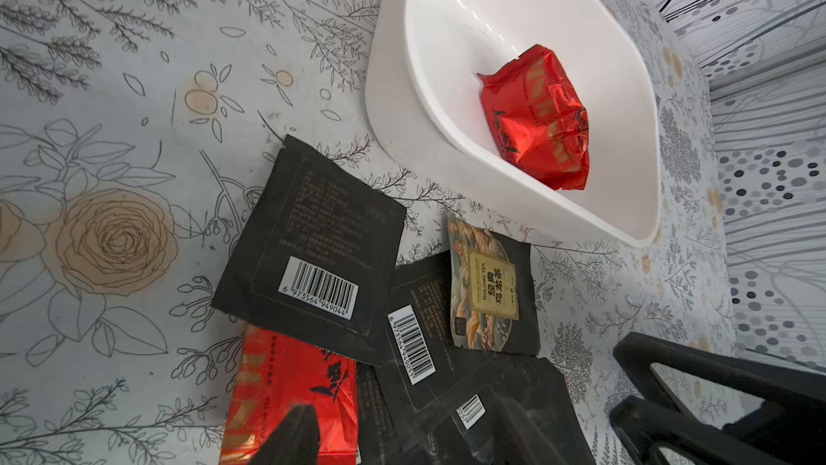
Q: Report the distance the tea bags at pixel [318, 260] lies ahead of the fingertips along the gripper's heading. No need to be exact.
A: About 3 in.
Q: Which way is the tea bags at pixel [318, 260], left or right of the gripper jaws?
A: Left!
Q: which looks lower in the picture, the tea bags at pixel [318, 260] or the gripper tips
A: The gripper tips.
